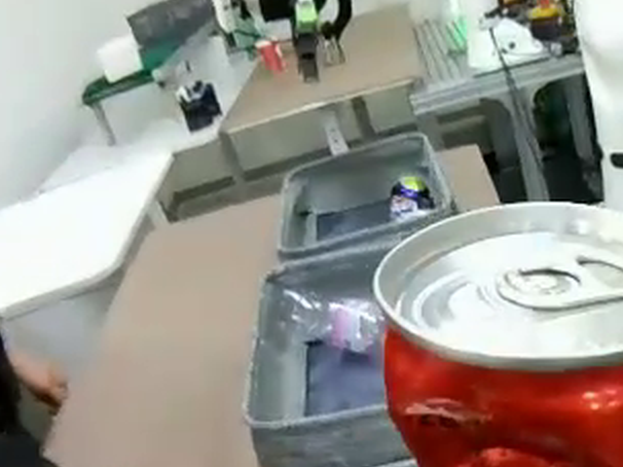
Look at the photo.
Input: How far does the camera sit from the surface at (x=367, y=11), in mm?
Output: 2522 mm
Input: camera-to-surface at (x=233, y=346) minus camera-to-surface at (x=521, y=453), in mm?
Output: 749 mm
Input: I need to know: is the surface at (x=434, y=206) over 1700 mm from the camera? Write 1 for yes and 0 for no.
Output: 0
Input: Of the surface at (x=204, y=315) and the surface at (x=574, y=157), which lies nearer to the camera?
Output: the surface at (x=204, y=315)
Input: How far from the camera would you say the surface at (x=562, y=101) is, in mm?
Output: 2408 mm
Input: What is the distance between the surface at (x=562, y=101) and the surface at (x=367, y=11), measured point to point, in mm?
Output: 739 mm
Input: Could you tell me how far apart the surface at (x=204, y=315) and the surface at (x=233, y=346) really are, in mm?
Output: 95 mm
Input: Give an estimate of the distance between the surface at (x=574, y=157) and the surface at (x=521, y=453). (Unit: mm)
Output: 2467 mm
